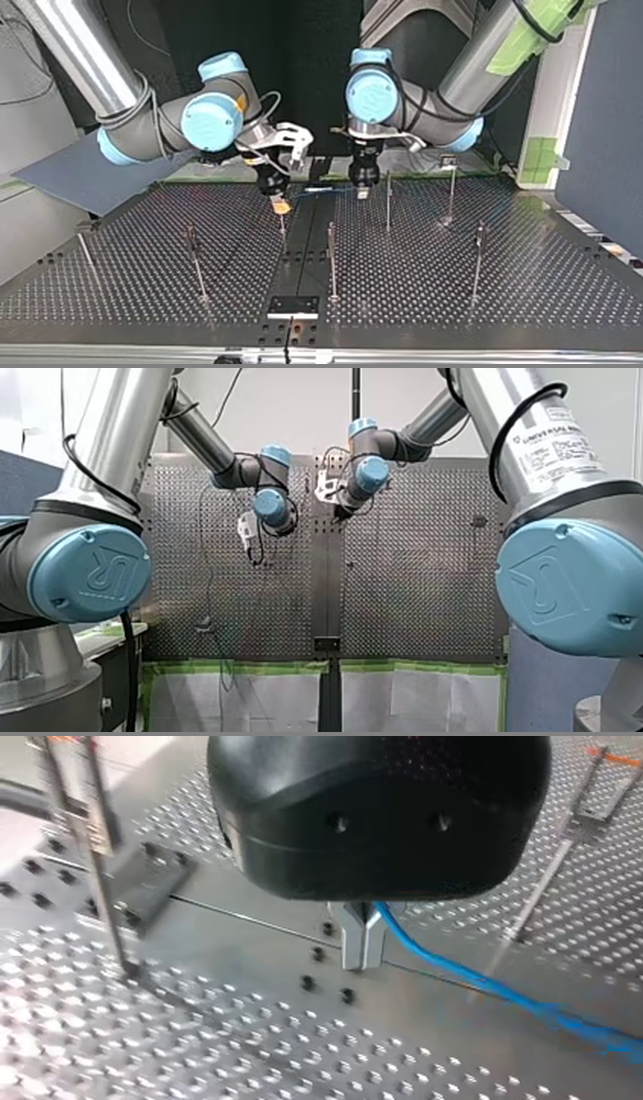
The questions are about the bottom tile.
[INFO] range to the point at (484, 957): 38.9 centimeters.
[INFO] straight-line distance the point at (146, 753) to the point at (494, 1067): 172.0 centimeters.
[INFO] distance the point at (484, 957) to the point at (447, 950): 3.2 centimeters.
[INFO] viewer distance to the point at (46, 1066): 26.8 centimeters.
[INFO] distance from the point at (46, 1066) to the point at (410, 1036): 22.7 centimeters.
[INFO] sensor-to-point at (410, 1036) distance: 32.2 centimeters.
